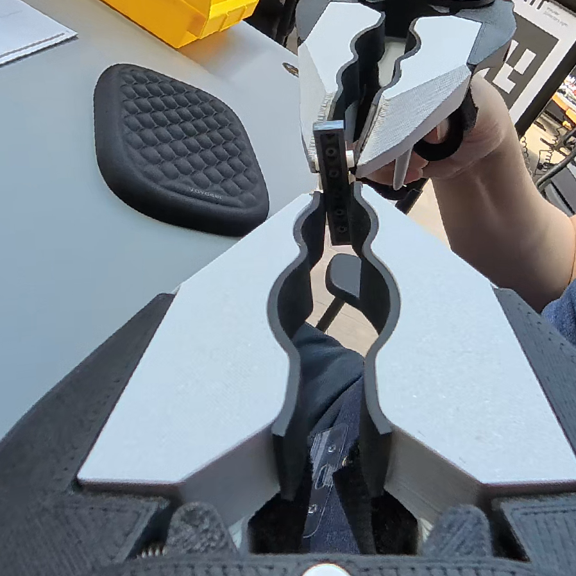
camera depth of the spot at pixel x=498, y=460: 6.6 centimetres
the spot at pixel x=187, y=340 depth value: 8.9 centimetres
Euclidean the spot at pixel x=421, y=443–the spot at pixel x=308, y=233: 6.0 centimetres
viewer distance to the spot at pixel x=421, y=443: 6.9 centimetres
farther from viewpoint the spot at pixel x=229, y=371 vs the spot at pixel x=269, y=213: the spot at pixel x=269, y=213
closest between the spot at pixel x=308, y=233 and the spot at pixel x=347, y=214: the spot at pixel x=308, y=233
